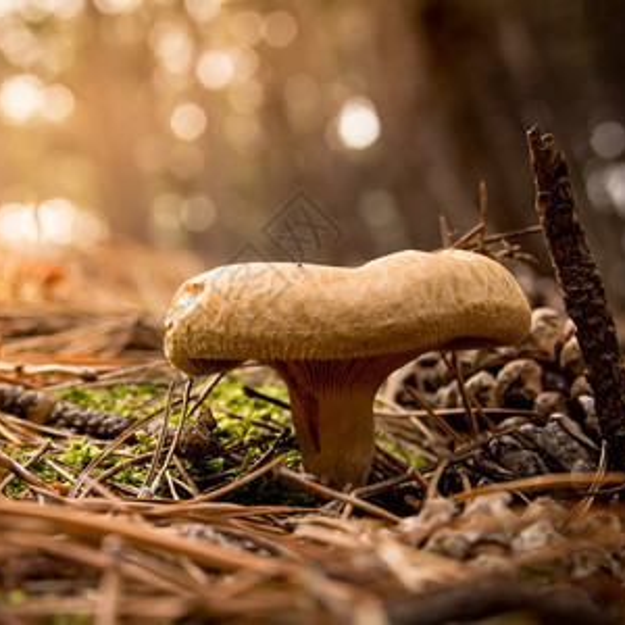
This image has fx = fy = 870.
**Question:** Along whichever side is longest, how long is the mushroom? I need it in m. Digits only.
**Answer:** 0.080

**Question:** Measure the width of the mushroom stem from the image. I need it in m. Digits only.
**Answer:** 0.020

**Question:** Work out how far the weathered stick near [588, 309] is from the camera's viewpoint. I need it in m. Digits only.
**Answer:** 0.200

